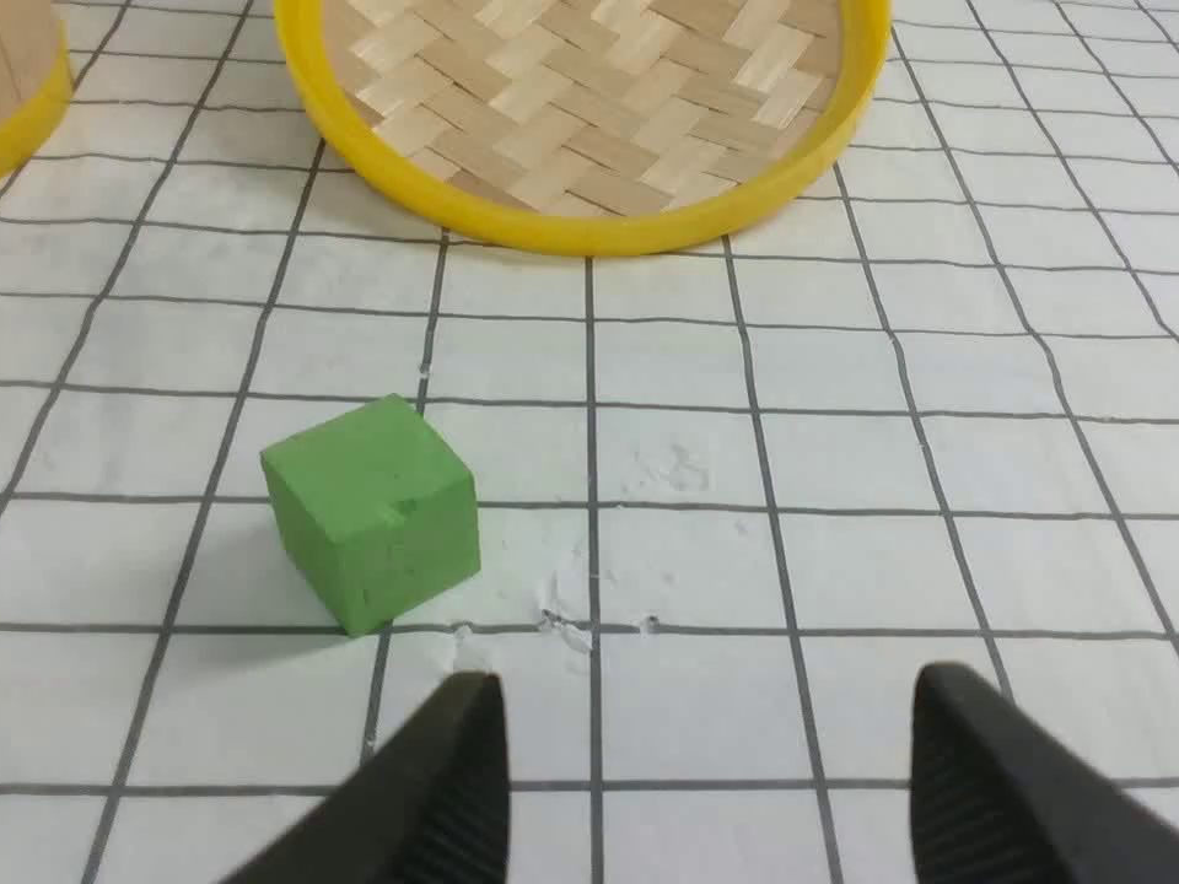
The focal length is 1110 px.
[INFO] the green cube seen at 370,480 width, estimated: 46 mm
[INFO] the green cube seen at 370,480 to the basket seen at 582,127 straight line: 201 mm
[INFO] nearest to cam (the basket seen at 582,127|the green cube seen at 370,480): the green cube
